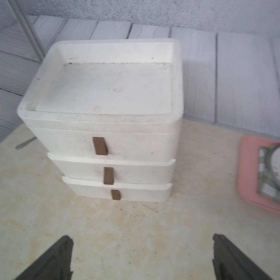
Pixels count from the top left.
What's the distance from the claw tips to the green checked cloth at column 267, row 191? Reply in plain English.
The distance from the fingertips to the green checked cloth at column 267, row 191 is 16.9 in.
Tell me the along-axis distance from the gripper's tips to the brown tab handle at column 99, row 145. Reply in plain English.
Along the tool axis, the brown tab handle at column 99, row 145 sits beyond the tool tip by 6.9 in.
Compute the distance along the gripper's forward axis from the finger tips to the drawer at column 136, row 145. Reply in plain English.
Counting only the direction the gripper points, the drawer at column 136, row 145 is ahead of the jaw tips by 6.8 in.
